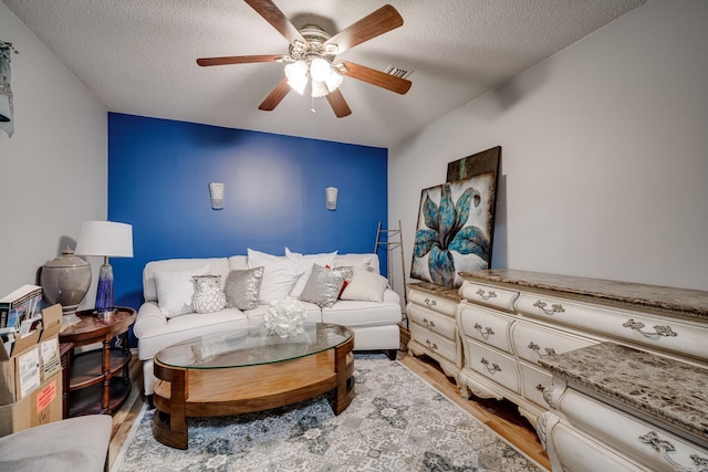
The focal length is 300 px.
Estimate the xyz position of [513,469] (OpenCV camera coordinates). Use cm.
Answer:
(80, 117, 149)

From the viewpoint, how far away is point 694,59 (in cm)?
152

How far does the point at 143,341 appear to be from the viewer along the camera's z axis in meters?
2.10

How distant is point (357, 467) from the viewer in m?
1.51

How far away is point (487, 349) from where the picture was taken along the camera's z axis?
202 cm

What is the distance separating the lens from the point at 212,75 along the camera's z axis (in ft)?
7.84

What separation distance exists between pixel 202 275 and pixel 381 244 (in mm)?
2378

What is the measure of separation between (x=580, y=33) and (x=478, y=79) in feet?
2.27

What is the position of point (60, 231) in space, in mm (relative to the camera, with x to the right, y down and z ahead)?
(-2197, -33, 2232)

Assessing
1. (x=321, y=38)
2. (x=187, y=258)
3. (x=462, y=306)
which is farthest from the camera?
(x=187, y=258)

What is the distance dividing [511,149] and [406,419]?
2200 mm

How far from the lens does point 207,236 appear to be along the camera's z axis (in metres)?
3.42

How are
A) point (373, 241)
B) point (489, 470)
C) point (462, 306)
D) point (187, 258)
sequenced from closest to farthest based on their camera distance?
point (489, 470) → point (462, 306) → point (187, 258) → point (373, 241)

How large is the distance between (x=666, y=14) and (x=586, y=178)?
90 centimetres

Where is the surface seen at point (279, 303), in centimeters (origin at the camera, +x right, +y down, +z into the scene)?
(-54, 49, 217)

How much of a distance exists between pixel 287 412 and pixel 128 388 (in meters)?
1.17

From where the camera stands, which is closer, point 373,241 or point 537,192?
point 537,192

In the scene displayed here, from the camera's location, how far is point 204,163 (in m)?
3.39

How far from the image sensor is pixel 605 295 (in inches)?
54.4

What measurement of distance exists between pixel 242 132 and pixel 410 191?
7.11 ft

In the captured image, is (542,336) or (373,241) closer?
(542,336)

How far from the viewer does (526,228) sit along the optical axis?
7.77 ft

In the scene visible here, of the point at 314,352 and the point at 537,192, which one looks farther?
the point at 537,192
